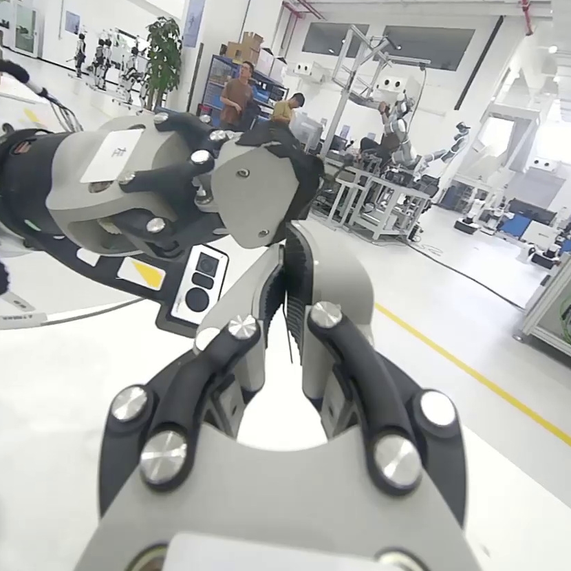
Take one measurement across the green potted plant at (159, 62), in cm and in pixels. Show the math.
Physical size ≈ 54.6 cm
Opposite edges: (147, 62), (181, 64)
Size in pixels = sqrt((181 - 147)^2 + (64 - 62)^2) = 34 px
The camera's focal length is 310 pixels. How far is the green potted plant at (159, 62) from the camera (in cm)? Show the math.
Depth = focal length * physical size / size in pixels = 310 * 54.6 / 34 = 497.8 cm
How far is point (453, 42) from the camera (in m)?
5.817
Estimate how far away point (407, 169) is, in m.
4.165
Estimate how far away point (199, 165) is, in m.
0.127
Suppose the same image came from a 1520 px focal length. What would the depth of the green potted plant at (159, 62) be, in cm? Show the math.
Depth = focal length * physical size / size in pixels = 1520 * 54.6 / 34 = 2440.9 cm
